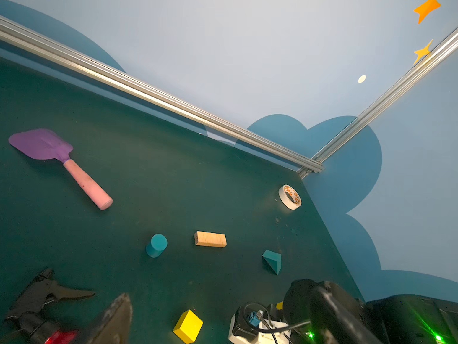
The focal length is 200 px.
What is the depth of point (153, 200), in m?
0.430
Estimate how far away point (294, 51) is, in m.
0.606
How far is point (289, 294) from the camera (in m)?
0.269
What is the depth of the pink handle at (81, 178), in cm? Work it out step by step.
Real span ~ 10.3 cm
Edges: (65, 162), (108, 206)
Span in the image = sqrt((108 - 65)**2 + (206 - 162)**2) = 62 px
Depth = focal length * real span / span in the image = 200 * 10.3 / 62 = 33.2 cm
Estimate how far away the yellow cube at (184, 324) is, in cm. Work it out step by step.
Real span ~ 3.6 cm
Edges: (177, 321), (198, 332)
Span in the image = sqrt((198 - 177)**2 + (332 - 321)**2) = 24 px
Depth = focal length * real span / span in the image = 200 * 3.6 / 24 = 30.0 cm
